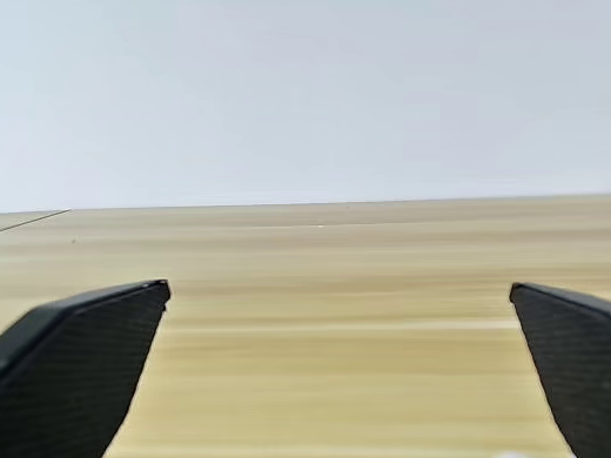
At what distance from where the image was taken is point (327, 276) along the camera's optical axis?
368 mm

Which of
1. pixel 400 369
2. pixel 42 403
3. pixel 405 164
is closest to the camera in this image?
pixel 42 403

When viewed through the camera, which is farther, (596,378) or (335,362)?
(335,362)

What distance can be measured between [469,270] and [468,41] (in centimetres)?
33.4

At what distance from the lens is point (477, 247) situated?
41.1 cm

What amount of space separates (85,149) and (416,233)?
53.9 cm

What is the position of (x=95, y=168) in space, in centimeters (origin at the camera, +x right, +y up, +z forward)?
(-34.1, 9.8, 62.0)

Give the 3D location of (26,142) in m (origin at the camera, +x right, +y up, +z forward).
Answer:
(-0.450, 0.139, 0.623)

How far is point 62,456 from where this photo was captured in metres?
0.062

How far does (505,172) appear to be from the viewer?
1.779 feet

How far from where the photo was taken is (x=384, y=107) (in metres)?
0.527

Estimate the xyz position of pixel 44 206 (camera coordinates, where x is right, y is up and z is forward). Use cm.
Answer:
(-44.6, 3.8, 65.3)

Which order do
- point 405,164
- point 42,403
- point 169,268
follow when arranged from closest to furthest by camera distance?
1. point 42,403
2. point 169,268
3. point 405,164

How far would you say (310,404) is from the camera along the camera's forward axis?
0.213m

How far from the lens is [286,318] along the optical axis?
12.01 inches

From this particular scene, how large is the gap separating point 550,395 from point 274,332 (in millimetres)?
234

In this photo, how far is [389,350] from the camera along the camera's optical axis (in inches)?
9.93

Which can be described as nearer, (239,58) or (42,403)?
(42,403)

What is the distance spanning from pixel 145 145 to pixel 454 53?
48.3 centimetres

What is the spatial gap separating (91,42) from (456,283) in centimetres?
60.3

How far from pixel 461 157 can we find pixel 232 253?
1.226ft

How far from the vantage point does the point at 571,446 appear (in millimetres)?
67

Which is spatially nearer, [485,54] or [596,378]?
[596,378]
